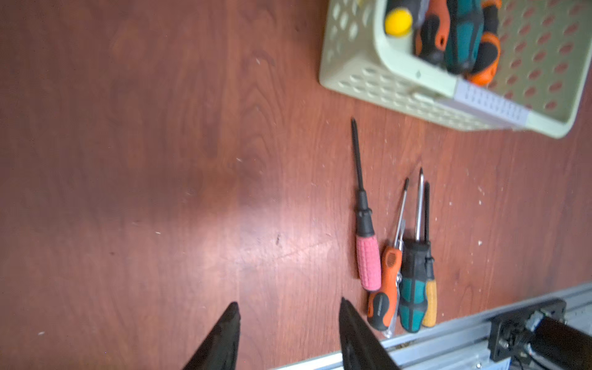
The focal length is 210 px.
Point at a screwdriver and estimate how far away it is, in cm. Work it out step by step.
Position in the image: (367, 243)
Opposite edges: (355, 119), (371, 291)
Size in pixels = sqrt((371 - 355)^2 + (291 - 119)^2) = 173 px
Actual size: about 16.1 cm
Depth = focal length * actual size / size in pixels = 210 * 16.1 / 173 = 19.5 cm
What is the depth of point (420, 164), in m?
0.234
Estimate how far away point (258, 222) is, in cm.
18.5
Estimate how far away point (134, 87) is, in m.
0.145
